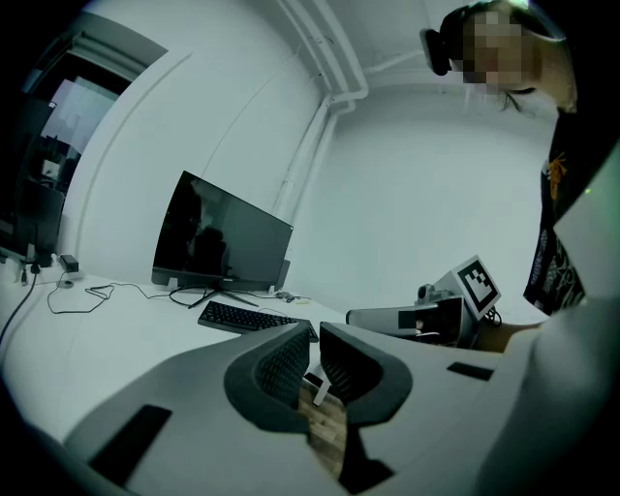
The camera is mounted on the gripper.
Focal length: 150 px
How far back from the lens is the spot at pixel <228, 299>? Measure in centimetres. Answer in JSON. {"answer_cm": 63.1}
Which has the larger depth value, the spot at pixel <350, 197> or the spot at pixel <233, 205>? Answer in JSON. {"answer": "spot at pixel <350, 197>"}
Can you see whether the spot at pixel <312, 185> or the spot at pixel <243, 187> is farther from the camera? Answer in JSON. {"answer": "spot at pixel <312, 185>"}
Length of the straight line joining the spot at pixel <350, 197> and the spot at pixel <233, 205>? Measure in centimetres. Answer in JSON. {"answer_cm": 90.7}
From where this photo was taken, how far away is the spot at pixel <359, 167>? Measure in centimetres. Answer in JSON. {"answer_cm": 115.9}
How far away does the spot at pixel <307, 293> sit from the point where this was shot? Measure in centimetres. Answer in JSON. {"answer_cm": 118.8}
